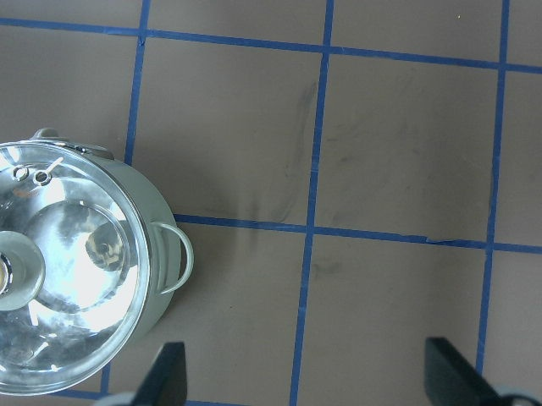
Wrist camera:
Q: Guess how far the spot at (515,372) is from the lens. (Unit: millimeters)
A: about 506 mm
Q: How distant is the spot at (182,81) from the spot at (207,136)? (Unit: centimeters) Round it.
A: about 8 cm
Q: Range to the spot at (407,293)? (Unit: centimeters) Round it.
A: about 51 cm
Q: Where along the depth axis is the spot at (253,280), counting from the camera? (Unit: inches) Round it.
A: about 20 in
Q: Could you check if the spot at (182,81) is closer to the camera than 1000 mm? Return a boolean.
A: true
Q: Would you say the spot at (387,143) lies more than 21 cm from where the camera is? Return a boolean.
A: true
